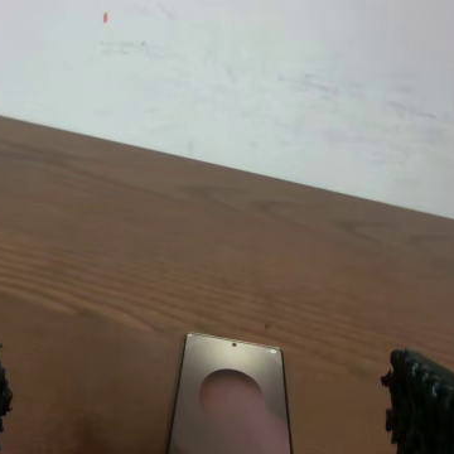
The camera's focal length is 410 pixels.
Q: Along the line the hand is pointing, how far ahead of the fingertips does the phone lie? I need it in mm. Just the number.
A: 122
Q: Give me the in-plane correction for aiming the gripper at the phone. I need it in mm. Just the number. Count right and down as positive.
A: [16, 155]
